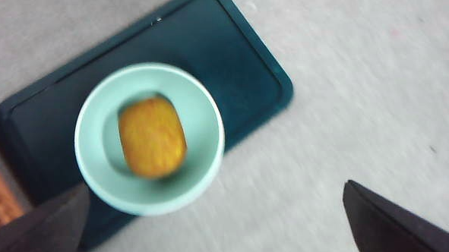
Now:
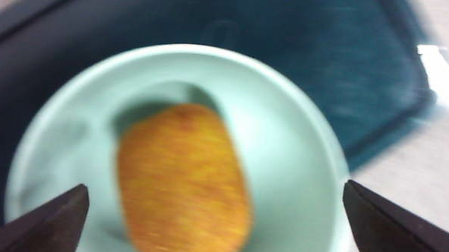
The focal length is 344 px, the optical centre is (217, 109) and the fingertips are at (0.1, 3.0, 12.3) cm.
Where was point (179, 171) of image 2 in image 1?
[148, 123]
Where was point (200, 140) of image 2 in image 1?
[158, 109]
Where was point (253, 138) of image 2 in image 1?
[187, 116]
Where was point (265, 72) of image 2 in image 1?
[189, 78]
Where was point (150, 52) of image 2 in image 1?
[135, 68]
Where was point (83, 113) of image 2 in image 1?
[103, 105]
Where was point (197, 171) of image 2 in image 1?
[157, 122]
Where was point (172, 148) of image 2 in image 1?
[145, 113]
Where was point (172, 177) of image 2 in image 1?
[145, 126]
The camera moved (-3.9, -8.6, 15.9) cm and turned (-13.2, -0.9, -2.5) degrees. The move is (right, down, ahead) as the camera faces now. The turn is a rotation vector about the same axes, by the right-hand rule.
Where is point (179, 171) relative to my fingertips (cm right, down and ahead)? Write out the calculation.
Same point in image 1: (148, 123)
Lens distortion: small
With the camera's turn undone = (148, 123) rotated by (13.2, 0.9, 2.5) degrees = (154, 40)
Parallax in y = 40 − 171 = -131 px
Pixels from centre = 40 − 109 = -69 px
Depth = (focal length × move down − pixels from centre × move ahead) / parallax = (344 × (-8.6) − (-69) × 15.9) / (-131) = (-2958.4 − (-1097.1)) / (-131) = -1861.3 / (-131) = 14.2 cm
Right of the camera = (x − centre x) × depth / focal length = (179 − 217) × 14.2 / 344 = -1.6 cm
Down from the camera = (y − centre y) × depth / focal length = (171 − 109) × 14.2 / 344 = 2.6 cm
From the fingertips = (right, down, depth) − fingertips = (-1.6, 2.6, 14.2) − (0.1, 3.0, 12.3) = (-1.7, -0.4, 1.9) cm
Would closing now pinch that exact spot? no
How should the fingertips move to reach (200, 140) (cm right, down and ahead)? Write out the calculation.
Same point in image 1: (158, 109)
Lens distortion: small
With the camera's turn undone = (158, 109) rotated by (13.2, 0.9, 2.5) degrees = (164, 26)
Parallax in y = 26 − 140 = -114 px
Pixels from centre = 26 − 109 = -83 px
Depth = (focal length × move down − pixels from centre × move ahead) / parallax = (344 × (-8.6) − (-83) × 15.9) / (-114) = (-2958.4 − (-1319.7)) / (-114) = -1638.7 / (-114) = 14.4 cm
Right of the camera = (x − centre x) × depth / focal length = (200 − 217) × 14.4 / 344 = -0.7 cm
Down from the camera = (y − centre y) × depth / focal length = (140 − 109) × 14.4 / 344 = 1.3 cm
From the fingertips = (right, down, depth) − fingertips = (-0.7, 1.3, 14.4) − (0.1, 3.0, 12.3) = (-0.8, -1.7, 2.1) cm
Would closing now pinch that exact spot? no
